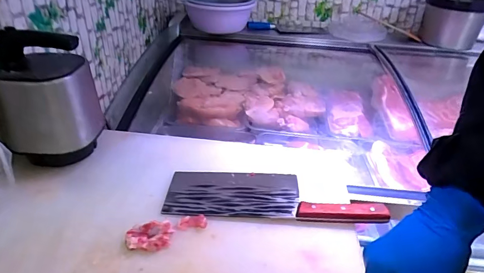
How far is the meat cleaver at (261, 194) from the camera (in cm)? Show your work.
Endpoints: (165, 196), (386, 206)
True size ≈ 34.8 cm
Size in the image = √((386 − 165)² + (206 − 196)²) = 221 px
Focal length ≈ 350 px
Depth = focal length × true size / size in the image = 350 × 34.8 / 221 = 55.1 cm
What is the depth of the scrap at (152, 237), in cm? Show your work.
Endpoints: (125, 236), (171, 236)
True size ≈ 6.2 cm
Size in the image = 171 − 125 = 46 px
Depth = focal length × true size / size in the image = 350 × 6.2 / 46 = 47.2 cm
